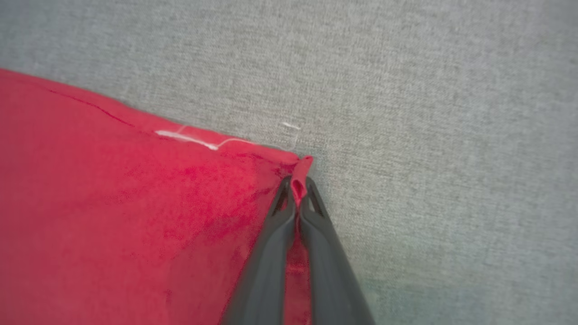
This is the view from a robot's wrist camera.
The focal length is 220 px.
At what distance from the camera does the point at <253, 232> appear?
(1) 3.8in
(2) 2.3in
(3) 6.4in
(1) 3.8in
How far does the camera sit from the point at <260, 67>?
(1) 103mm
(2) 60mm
(1) 103mm
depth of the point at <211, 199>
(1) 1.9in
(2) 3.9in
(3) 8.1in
(2) 3.9in
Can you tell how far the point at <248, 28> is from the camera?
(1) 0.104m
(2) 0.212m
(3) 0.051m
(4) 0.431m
(1) 0.104m
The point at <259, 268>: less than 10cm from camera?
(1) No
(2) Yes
(2) Yes
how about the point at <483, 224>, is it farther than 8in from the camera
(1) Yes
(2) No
(2) No
